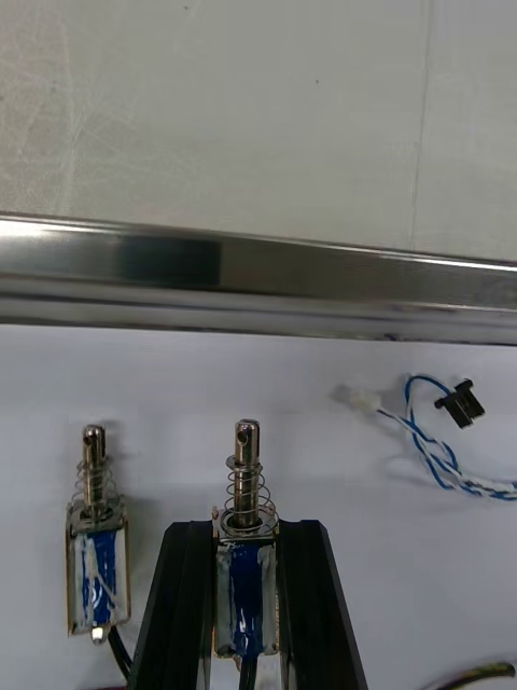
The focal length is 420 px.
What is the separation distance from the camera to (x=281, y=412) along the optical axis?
0.124 meters

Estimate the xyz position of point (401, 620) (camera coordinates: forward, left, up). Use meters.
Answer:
(0.147, -0.054, -0.100)

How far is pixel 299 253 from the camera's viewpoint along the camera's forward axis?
8.6cm

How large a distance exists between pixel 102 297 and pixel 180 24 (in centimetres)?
7.1

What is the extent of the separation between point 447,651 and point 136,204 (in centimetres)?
18.6

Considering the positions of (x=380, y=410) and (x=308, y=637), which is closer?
(x=308, y=637)

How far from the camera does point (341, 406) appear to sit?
0.420ft

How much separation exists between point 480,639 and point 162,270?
17.8cm

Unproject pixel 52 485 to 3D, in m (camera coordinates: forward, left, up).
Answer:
(0.115, 0.053, -0.041)

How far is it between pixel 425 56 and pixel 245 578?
0.142 metres

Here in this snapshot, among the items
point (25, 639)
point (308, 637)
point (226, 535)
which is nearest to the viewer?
point (308, 637)

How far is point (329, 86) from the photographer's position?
0.113 meters

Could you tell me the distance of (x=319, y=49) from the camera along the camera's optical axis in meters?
0.111

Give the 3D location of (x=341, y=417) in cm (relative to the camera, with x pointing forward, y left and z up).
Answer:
(12.8, -2.8, -2.5)

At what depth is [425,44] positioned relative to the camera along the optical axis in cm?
11.6

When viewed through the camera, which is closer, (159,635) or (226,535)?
(159,635)

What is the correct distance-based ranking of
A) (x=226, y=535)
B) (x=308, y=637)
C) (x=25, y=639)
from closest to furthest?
(x=308, y=637), (x=226, y=535), (x=25, y=639)

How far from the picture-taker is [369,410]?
0.130m

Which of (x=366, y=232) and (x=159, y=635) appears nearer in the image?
(x=159, y=635)

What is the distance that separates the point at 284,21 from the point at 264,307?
0.076m

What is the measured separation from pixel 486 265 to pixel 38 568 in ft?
0.463

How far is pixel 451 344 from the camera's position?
13.1 cm

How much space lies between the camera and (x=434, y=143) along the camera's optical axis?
121 millimetres
